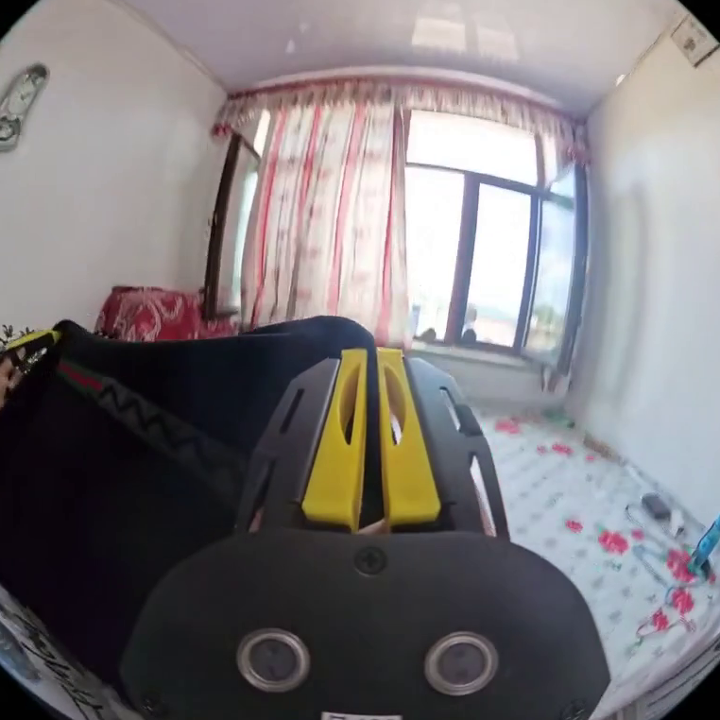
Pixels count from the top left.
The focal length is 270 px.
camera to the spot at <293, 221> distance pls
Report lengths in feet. 6.8ft
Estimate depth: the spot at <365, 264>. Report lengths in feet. 6.6ft
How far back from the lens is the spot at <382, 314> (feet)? 6.8ft
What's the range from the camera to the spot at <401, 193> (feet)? 6.1ft
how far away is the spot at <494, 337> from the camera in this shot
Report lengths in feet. 6.8ft
